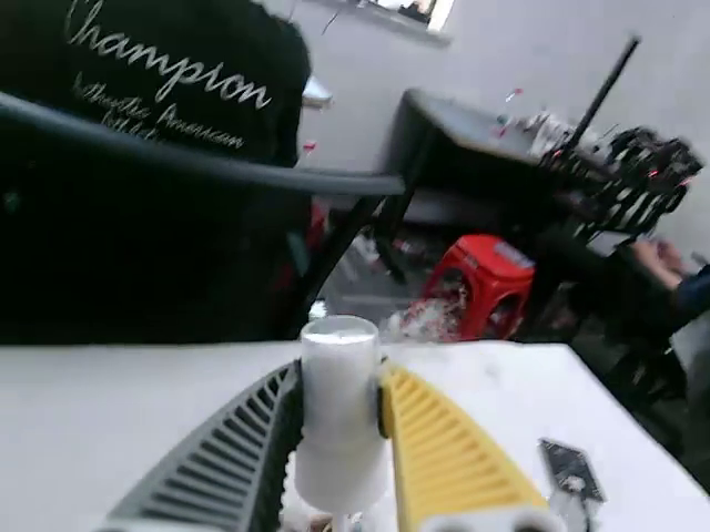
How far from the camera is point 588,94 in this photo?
8.670 feet

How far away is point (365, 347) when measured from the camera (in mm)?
123

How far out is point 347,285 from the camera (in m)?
2.205

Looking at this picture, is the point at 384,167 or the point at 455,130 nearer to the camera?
the point at 455,130

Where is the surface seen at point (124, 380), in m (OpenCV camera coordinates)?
(-0.213, 0.104, 0.462)

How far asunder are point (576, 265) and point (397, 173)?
101.3 centimetres

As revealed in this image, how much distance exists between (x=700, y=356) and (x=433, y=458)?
1.686m

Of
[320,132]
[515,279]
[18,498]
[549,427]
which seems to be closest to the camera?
[18,498]

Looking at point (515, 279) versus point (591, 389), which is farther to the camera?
point (515, 279)

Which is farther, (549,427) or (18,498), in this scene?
(549,427)

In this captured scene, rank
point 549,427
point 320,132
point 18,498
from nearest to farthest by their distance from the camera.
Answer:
point 18,498 < point 549,427 < point 320,132

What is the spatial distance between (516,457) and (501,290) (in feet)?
4.159

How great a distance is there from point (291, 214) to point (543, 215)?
5.896ft

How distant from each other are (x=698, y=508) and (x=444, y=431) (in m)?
0.647

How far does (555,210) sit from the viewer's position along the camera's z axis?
7.065 feet

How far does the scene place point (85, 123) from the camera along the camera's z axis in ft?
1.464

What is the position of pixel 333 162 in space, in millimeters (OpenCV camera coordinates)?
(-108, -502, 2382)

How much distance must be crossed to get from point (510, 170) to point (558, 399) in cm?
210.9

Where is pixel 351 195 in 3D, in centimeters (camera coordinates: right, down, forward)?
(-0.5, -8.1, 56.0)

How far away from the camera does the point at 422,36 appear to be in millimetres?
2194

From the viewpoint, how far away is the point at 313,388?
0.407 feet

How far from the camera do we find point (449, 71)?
2348 millimetres

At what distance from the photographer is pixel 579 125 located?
210.2cm
